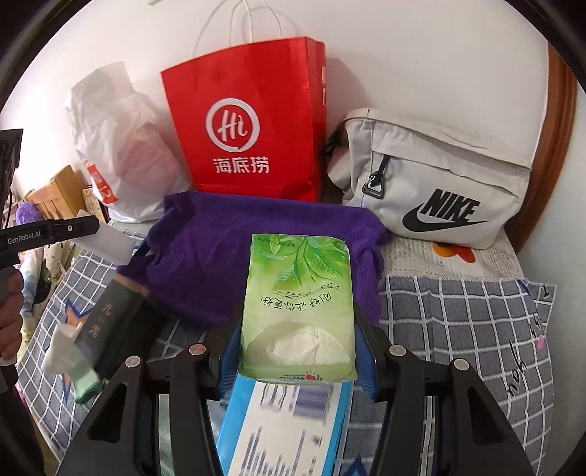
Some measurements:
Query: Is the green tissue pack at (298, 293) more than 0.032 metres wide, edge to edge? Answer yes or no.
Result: Yes.
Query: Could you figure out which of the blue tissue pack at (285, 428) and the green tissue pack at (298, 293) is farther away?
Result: The blue tissue pack.
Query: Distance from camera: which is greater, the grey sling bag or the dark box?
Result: The grey sling bag.
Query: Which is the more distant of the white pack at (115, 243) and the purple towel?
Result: The purple towel.
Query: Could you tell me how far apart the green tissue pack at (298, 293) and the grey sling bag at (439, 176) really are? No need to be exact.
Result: Approx. 0.27 metres.
